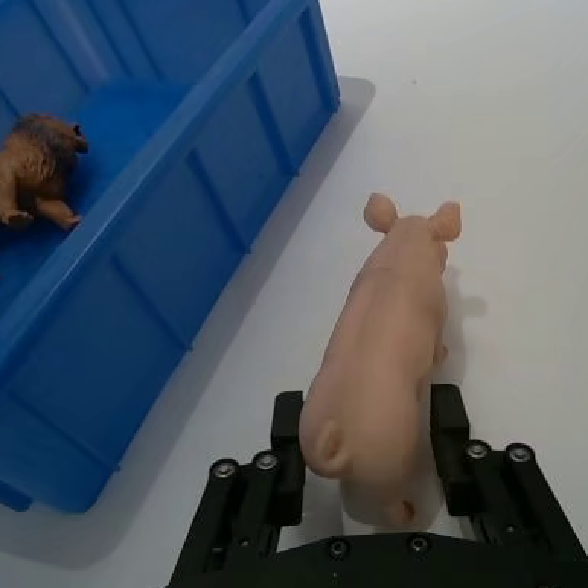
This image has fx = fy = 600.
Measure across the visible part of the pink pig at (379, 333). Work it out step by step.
Physical size ≈ 9.7 cm
Opposite edges: (364, 522), (391, 200)
Size in pixels = √((391 − 364)² + (522 − 200)²) = 323 px
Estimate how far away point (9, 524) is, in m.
0.19
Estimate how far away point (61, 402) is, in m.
0.17
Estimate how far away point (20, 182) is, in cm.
26.4
